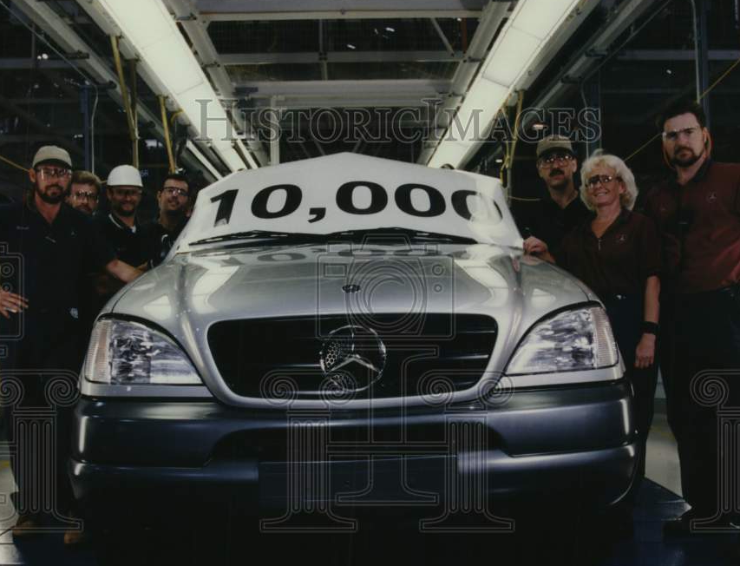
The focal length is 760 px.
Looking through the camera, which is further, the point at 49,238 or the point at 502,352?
the point at 49,238

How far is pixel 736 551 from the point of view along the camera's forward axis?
8.70 feet

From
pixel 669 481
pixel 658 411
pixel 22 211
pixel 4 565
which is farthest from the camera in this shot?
pixel 658 411

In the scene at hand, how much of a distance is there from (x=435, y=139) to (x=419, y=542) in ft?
23.1

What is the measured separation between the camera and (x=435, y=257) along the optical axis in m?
2.70

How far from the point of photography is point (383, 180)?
353cm

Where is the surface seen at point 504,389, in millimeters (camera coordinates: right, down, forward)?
(376, 297, 2112)

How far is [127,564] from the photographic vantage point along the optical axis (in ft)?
8.70

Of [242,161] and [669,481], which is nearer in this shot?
[669,481]

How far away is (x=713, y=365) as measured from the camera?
119 inches

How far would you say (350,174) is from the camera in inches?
140

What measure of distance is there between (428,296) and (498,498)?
597 mm

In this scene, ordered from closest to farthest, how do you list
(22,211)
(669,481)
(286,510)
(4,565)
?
(286,510), (4,565), (22,211), (669,481)

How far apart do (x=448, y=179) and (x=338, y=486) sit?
2.00 metres

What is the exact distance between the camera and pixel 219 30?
288 inches

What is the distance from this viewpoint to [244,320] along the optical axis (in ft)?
7.09

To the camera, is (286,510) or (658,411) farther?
(658,411)

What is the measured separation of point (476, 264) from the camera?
2.64 m

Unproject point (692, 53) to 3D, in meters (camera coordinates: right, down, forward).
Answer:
(3.43, -2.44, 8.03)

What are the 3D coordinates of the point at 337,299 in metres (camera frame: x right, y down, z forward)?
(-0.09, 0.05, 2.19)

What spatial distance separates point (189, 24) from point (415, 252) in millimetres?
3856

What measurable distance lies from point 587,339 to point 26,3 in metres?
4.92

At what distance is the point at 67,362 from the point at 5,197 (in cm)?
1825
